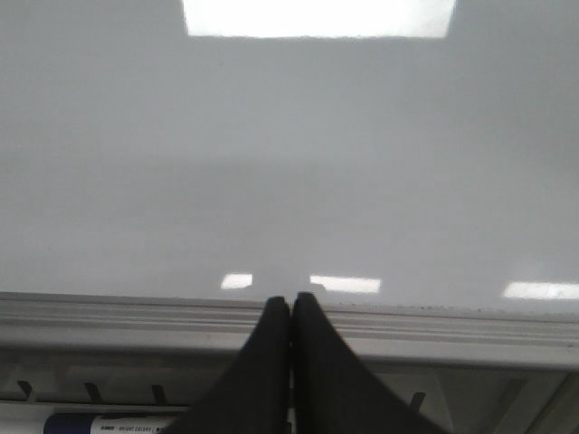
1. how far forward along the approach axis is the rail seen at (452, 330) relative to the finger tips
4.7 cm forward.
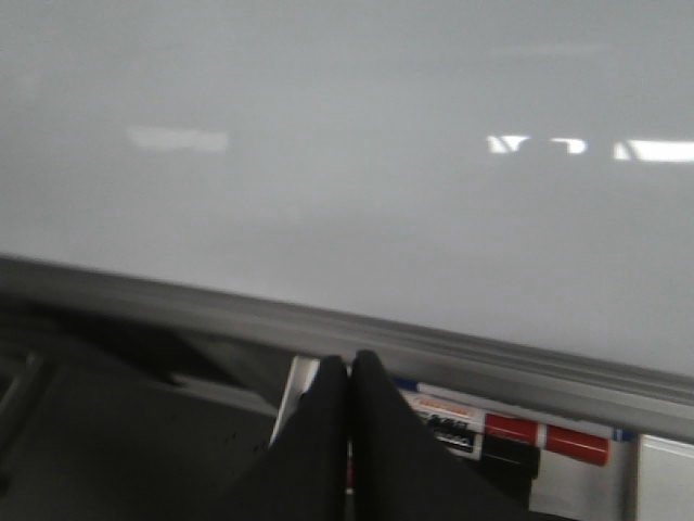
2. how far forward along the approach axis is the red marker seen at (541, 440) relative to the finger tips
14.0 cm forward.
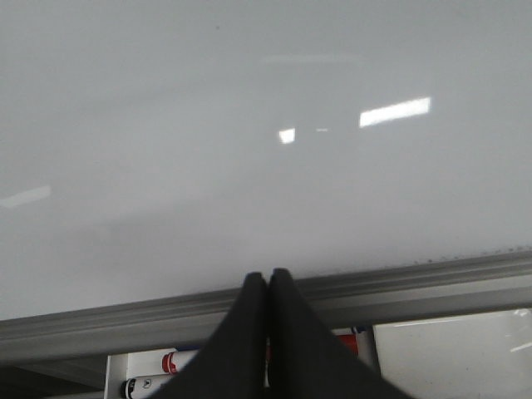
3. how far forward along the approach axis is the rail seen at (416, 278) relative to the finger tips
2.7 cm forward.
